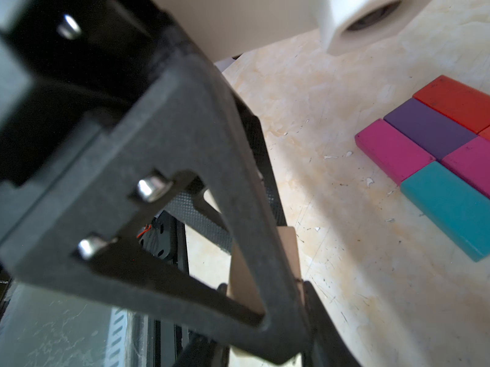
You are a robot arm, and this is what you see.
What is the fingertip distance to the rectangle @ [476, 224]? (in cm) Approximately 13.8cm.
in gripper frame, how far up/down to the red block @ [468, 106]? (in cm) Up by 6.2cm.
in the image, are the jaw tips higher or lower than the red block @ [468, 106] Lower.
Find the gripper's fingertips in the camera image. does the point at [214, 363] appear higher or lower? Lower.
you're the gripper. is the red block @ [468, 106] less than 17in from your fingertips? Yes.
